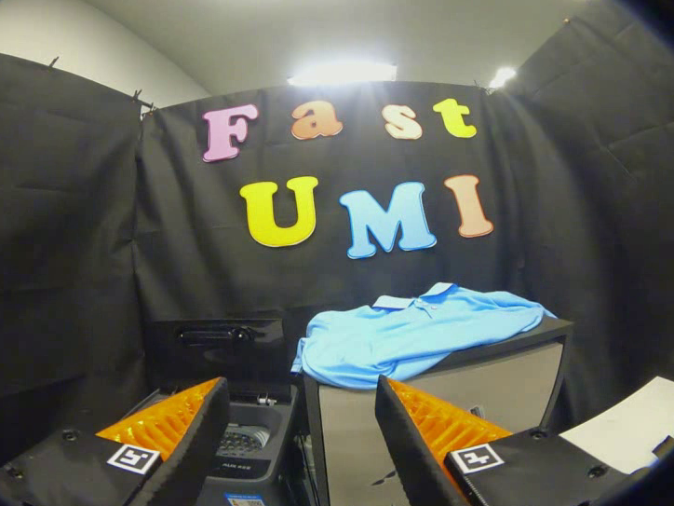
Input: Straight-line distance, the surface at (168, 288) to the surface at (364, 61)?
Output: 263.8 cm
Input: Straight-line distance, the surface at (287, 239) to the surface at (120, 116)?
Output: 108.3 cm
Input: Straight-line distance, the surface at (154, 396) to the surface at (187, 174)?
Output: 100.3 cm
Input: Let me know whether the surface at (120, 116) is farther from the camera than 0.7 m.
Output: yes
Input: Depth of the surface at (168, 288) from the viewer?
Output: 104.2 cm
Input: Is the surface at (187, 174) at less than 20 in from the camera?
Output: no
